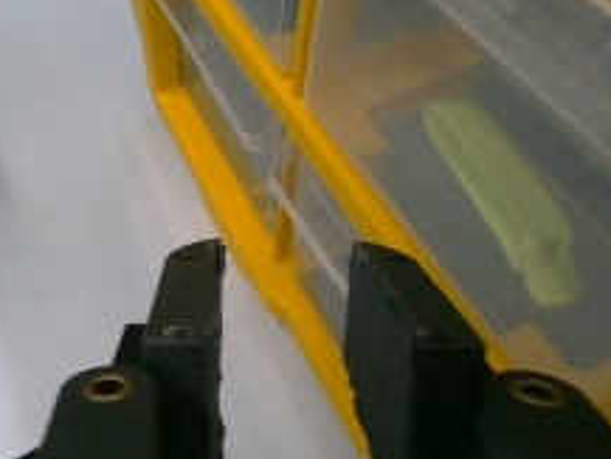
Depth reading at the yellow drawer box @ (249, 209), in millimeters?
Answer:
287
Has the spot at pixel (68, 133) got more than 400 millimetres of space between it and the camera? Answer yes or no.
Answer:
no
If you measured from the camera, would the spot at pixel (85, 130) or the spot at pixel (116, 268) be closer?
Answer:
spot at pixel (116, 268)
